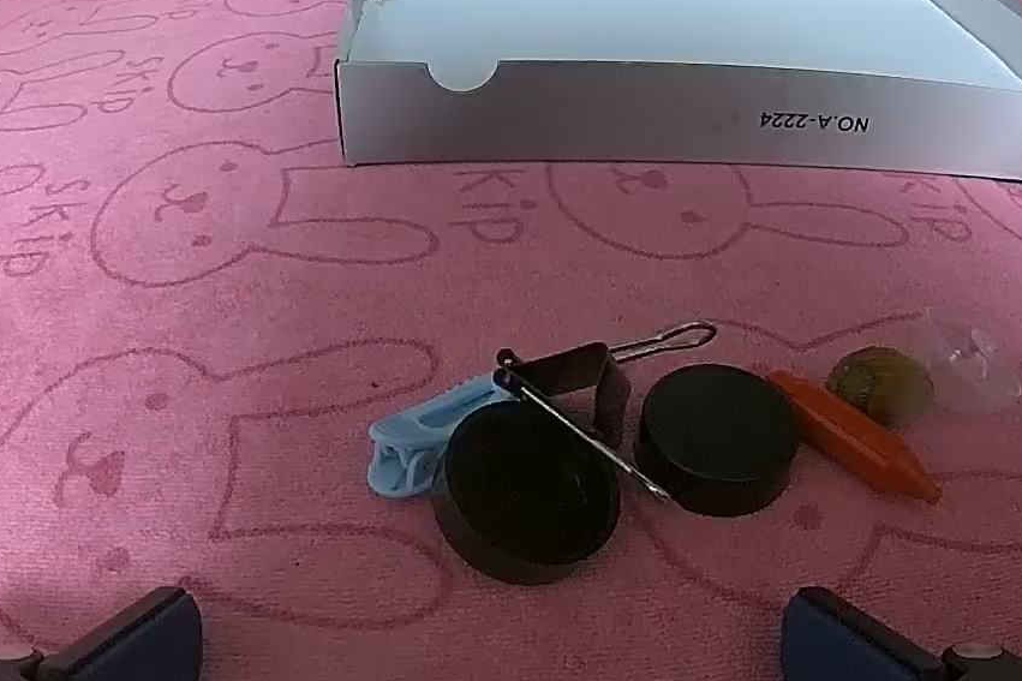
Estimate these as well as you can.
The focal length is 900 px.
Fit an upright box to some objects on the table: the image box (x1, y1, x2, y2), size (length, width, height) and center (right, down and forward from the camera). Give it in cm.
1. black round cap: [434, 401, 621, 585]; [3.0, 2.8, 2.2]; [0.3, 3.2, 16.0] cm

